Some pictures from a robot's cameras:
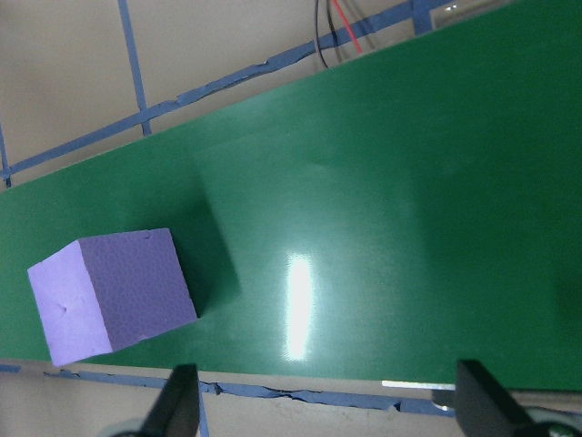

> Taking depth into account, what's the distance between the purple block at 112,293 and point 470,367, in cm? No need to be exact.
About 17 cm.
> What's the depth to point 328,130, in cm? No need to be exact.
About 20 cm.
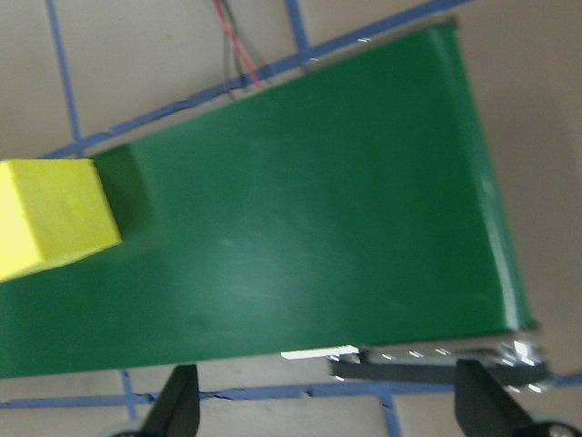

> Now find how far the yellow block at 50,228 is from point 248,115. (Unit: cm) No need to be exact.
About 14 cm.
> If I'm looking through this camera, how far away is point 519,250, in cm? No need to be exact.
About 26 cm.
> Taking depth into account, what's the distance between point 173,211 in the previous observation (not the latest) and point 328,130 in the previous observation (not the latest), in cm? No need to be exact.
About 11 cm.
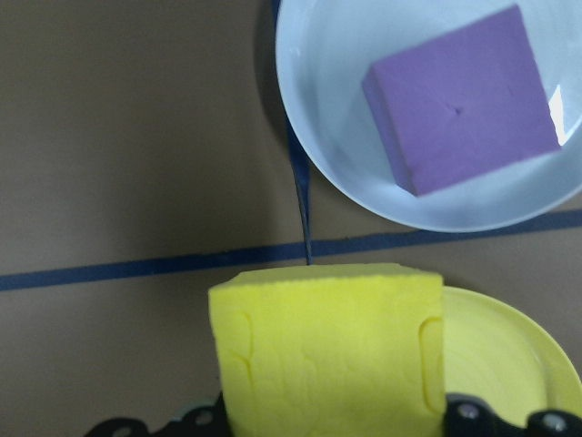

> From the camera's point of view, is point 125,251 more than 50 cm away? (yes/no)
No.
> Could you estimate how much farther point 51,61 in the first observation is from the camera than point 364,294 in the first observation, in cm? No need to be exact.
About 22 cm.
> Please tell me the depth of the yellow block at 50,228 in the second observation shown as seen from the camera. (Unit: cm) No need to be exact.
About 26 cm.
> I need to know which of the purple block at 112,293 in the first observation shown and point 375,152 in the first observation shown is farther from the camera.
The purple block at 112,293 in the first observation shown.
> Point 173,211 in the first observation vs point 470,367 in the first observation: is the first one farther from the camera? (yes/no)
Yes.
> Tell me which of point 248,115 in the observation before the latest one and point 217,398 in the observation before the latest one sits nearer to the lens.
Point 248,115 in the observation before the latest one.
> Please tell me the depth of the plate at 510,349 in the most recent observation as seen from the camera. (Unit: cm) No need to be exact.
About 25 cm.
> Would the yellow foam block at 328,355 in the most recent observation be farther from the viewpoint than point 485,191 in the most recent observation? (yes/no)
No.
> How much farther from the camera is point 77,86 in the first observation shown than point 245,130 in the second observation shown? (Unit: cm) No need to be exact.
15 cm.
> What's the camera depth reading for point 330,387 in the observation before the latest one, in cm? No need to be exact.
About 31 cm.
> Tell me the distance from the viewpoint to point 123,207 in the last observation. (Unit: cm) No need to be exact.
About 25 cm.
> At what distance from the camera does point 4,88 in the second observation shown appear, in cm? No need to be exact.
About 44 cm.
